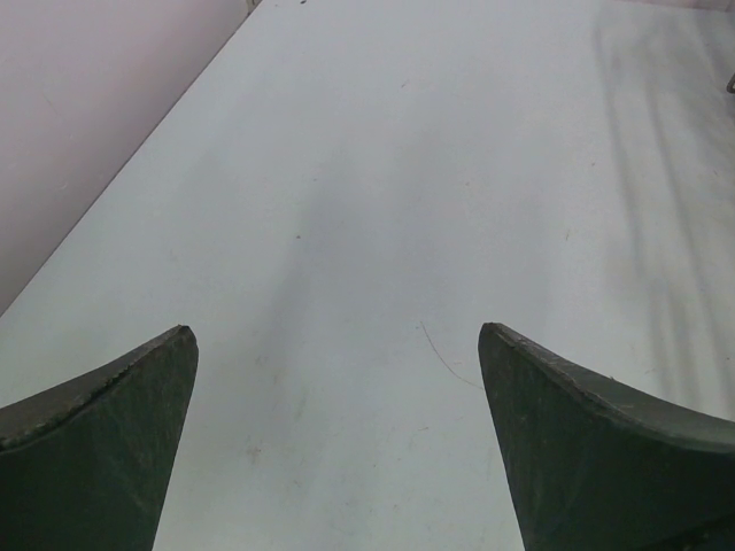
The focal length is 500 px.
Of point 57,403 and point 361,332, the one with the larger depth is point 361,332.
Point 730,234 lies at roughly 29.9 cm from the camera.
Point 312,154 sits 34.4 cm from the camera.
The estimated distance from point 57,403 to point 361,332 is 18.8 cm.
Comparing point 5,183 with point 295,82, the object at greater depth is point 295,82.
